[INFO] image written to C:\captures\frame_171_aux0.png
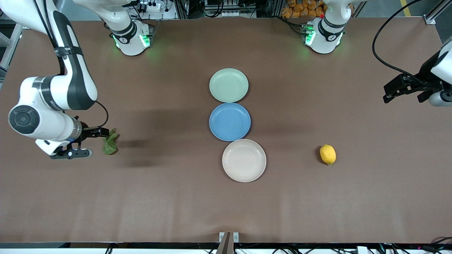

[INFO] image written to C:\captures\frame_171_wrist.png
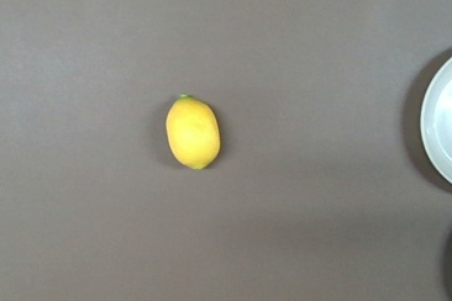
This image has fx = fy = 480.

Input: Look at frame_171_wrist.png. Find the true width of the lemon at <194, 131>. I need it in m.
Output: 0.062 m
